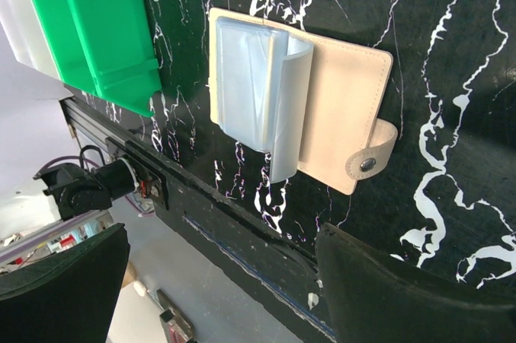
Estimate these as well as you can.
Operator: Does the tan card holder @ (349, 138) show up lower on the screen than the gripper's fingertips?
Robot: no
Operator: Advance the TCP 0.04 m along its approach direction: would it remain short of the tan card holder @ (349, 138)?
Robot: yes
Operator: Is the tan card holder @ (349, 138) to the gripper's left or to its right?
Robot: right
